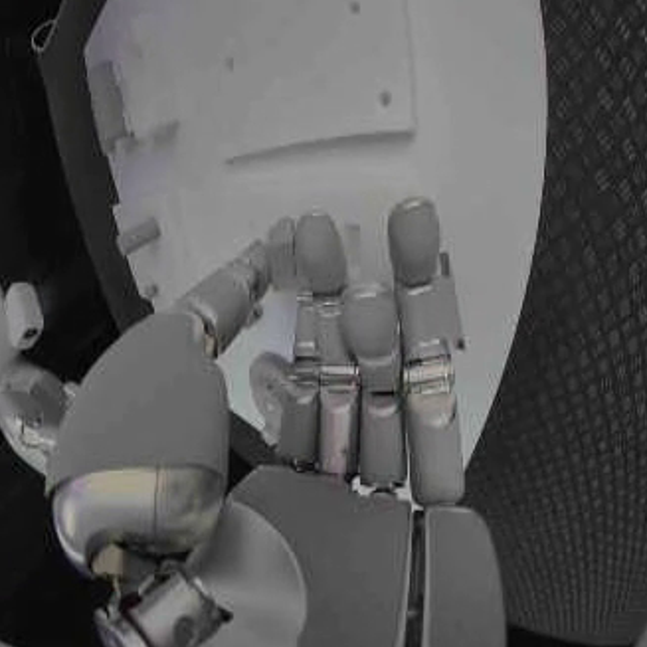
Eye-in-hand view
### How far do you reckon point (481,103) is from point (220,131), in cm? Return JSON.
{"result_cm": 13.1}

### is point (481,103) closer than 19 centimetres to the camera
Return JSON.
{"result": true}

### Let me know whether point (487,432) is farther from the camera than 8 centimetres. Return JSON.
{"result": true}

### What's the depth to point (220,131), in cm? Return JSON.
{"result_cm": 12.7}

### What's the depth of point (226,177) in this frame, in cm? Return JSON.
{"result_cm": 14.6}

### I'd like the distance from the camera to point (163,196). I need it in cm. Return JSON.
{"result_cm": 17.8}

